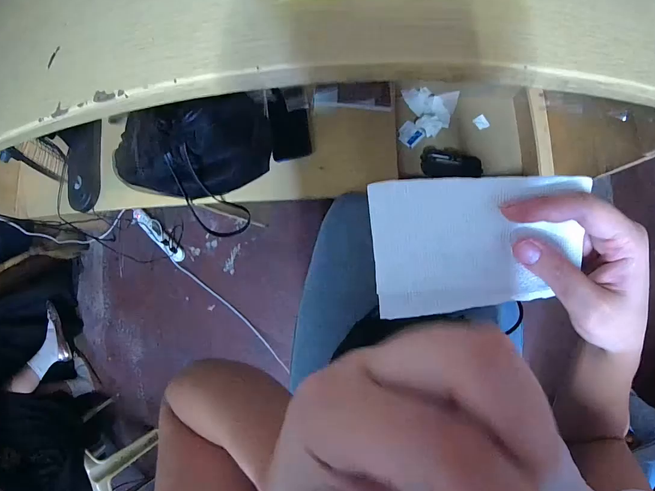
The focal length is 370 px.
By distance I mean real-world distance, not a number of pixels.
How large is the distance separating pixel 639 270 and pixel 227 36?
0.310 m

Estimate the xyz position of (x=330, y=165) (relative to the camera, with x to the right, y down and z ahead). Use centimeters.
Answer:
(0.5, -15.5, 70.6)

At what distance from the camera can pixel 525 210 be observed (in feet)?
0.548

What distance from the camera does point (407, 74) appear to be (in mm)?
226

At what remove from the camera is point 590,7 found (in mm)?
186

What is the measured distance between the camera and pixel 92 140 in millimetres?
763

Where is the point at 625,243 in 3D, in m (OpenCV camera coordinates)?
(0.160, 0.000, 0.152)

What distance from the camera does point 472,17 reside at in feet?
0.663

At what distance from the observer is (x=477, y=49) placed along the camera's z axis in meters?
0.204

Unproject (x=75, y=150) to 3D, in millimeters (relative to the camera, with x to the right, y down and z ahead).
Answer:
(-656, -232, 759)

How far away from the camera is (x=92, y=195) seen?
2.526 feet

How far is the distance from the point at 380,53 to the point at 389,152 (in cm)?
47.2

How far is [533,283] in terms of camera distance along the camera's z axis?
0.183 m

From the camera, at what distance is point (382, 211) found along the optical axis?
0.195 meters
